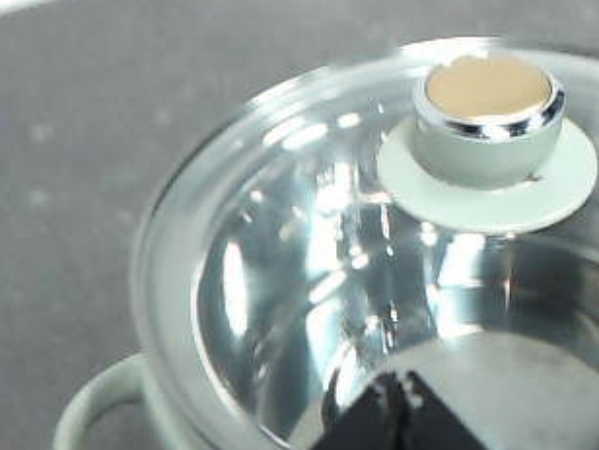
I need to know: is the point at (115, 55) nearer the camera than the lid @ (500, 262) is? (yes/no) No
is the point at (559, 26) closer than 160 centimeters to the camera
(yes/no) Yes
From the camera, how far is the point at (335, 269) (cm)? Approx. 38.1 centimeters
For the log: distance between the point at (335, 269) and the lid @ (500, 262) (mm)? Approx. 81 millimeters
